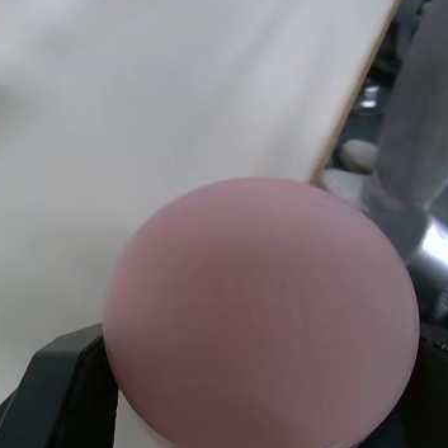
(1) How much jaw opening does the round pink makeup sponge at (263, 320) require? (Unit: cm) Return JSON.
Solution: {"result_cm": 5.1}
(2) Range to the round pink makeup sponge at (263, 320)? (Unit: cm) Return JSON.
Solution: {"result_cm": 7.9}
